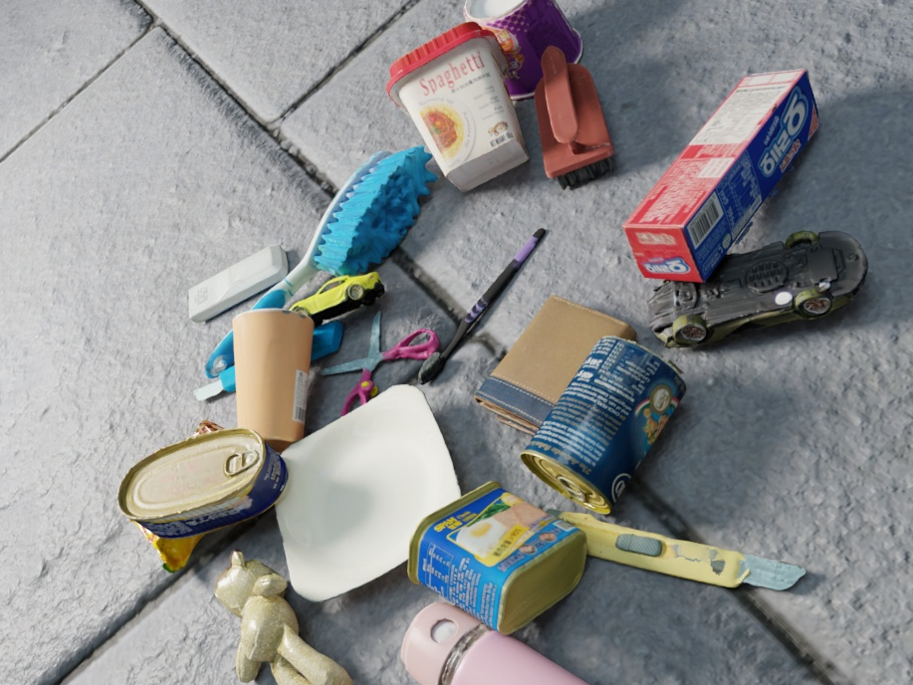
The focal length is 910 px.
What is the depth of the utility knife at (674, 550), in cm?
63.2
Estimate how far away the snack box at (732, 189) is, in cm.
71.8
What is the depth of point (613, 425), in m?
0.632
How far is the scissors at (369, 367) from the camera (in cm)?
85.8
